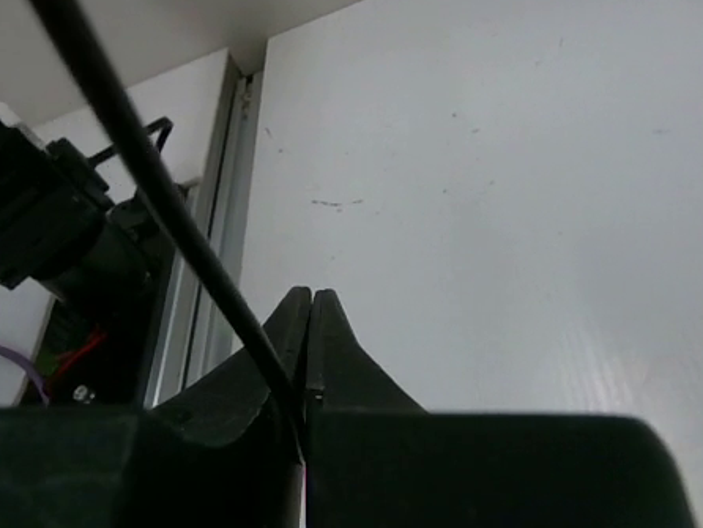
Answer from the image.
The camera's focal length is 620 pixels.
Work out how far pixel [93, 152] is from the camera's viewpoint. About 59.0 centimetres.
Relative to the camera, is pixel [442, 147] nearer than pixel [267, 150]? Reply YES or NO. YES.
Report the depth value at pixel [276, 59]. About 58.0 centimetres.
Which is farther away in this picture, pixel [588, 259] or pixel [257, 161]? Pixel [257, 161].
Does pixel [386, 142] lie beyond 60 centimetres of the camera? Reply YES or NO. NO.
